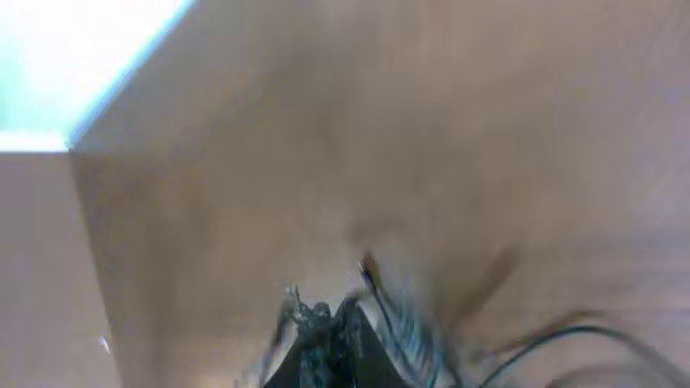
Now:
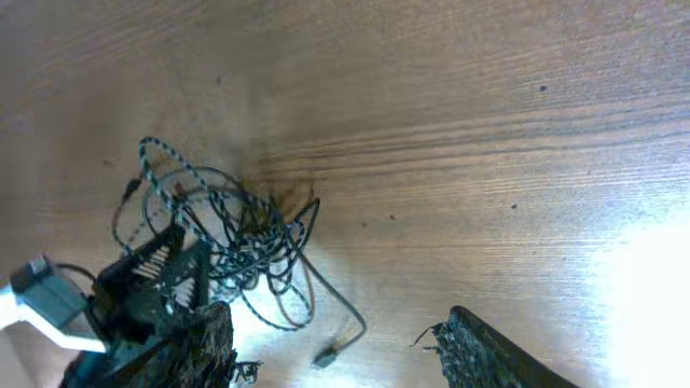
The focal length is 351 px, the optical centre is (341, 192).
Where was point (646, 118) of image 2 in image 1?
out of view
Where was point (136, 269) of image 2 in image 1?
moved
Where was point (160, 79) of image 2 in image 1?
[334, 175]
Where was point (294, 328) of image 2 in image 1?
out of view
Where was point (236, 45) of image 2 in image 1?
[446, 127]
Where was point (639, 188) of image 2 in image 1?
out of view
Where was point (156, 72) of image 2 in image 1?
[330, 168]
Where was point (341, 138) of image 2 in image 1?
[638, 245]
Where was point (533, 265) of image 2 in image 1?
out of view
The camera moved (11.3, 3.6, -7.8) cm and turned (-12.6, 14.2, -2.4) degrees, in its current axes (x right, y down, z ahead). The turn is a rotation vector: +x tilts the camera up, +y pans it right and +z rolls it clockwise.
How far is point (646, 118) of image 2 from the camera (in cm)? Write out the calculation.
In image 1: out of view, so can't triangulate
Estimated depth ~ 22.2 cm
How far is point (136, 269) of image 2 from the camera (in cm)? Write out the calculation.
In image 1: it moved, so can't triangulate
Estimated depth ~ 28.4 cm
